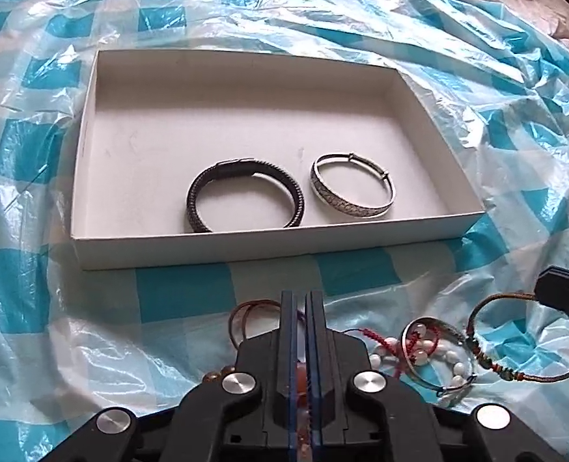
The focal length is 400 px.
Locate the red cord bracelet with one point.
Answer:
(254, 319)

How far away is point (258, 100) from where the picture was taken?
1.118ft

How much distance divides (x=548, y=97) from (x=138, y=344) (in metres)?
0.678

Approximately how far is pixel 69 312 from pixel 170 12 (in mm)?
374

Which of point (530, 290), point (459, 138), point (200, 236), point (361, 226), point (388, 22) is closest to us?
point (200, 236)

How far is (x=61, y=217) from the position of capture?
233 millimetres

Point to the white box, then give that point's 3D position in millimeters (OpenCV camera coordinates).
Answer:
(270, 250), at (-9, 12, 245)

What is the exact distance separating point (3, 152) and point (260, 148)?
0.659ft

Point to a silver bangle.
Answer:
(353, 189)

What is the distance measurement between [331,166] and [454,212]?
0.114 m

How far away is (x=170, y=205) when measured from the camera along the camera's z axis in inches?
10.25

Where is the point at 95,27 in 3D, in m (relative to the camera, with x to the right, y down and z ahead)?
(-0.219, -0.228, 0.379)

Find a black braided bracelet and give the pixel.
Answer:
[245,195]

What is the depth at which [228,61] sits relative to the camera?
1.063ft

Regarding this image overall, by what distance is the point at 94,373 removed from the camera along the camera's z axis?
0.176 m

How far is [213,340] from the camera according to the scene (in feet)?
0.707

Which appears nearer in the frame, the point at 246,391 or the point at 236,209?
the point at 246,391

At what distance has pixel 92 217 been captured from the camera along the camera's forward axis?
24.0cm

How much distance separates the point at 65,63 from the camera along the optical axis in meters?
0.327

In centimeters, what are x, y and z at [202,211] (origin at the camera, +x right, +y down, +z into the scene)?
(-5.4, -1.3, 26.3)

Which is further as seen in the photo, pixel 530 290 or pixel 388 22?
pixel 388 22
